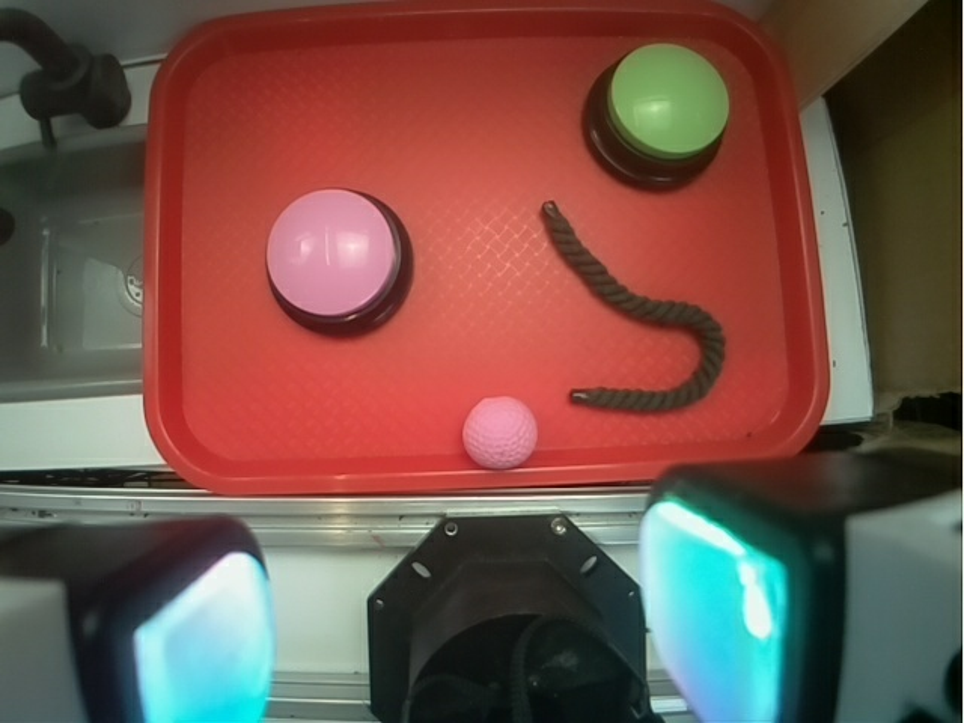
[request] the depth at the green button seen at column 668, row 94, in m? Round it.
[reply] 0.27 meters.
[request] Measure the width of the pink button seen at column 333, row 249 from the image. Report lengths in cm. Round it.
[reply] 8 centimeters.
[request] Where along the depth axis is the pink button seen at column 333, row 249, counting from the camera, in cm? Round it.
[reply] 28 centimeters.
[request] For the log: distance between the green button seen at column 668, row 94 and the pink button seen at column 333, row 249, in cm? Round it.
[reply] 21 centimeters.
